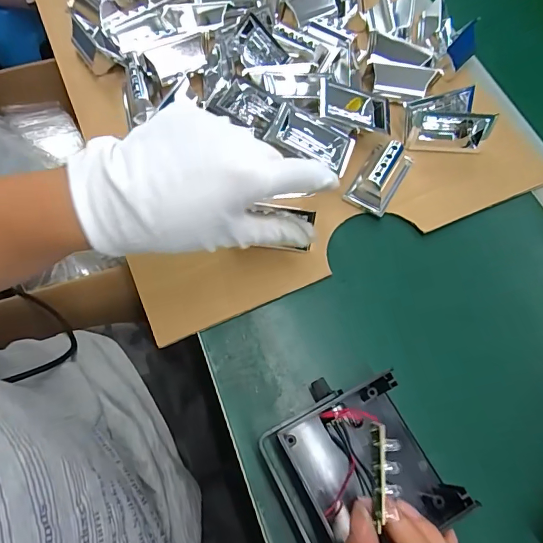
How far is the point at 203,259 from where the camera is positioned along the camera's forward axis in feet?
1.048

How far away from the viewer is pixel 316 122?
33.1cm

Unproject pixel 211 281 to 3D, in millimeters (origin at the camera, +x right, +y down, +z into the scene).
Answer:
(-45, 7, 311)

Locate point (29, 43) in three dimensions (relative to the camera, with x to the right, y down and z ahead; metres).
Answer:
(-0.522, -0.491, 0.898)

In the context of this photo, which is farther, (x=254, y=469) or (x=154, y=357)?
(x=154, y=357)

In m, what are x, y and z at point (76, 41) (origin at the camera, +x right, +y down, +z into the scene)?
(-0.182, -0.215, 0.390)

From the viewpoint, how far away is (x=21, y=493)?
207 millimetres

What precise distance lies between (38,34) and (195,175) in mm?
899

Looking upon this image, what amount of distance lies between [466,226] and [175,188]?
23.7 centimetres

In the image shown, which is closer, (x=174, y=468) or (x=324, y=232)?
(x=324, y=232)

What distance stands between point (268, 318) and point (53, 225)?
154 mm

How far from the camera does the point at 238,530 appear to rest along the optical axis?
412 millimetres

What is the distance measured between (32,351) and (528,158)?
50.5 cm

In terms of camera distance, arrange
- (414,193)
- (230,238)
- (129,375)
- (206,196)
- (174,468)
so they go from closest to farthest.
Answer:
(206,196) < (230,238) < (414,193) < (174,468) < (129,375)

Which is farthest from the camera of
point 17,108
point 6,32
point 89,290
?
point 6,32

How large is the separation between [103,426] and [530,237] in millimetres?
393

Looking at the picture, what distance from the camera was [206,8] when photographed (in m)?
0.410

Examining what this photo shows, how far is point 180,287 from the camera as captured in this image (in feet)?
1.014

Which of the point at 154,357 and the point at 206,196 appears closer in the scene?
the point at 206,196

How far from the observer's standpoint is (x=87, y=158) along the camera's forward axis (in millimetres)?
234

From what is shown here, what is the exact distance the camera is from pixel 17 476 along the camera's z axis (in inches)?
8.28

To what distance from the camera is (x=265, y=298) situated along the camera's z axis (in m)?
0.307

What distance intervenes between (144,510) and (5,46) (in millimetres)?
1038
